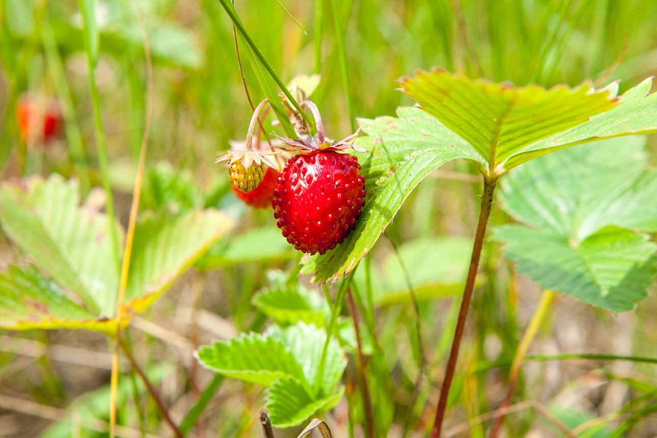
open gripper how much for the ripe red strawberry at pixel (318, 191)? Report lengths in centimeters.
1.3
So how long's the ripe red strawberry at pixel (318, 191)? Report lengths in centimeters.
2.2
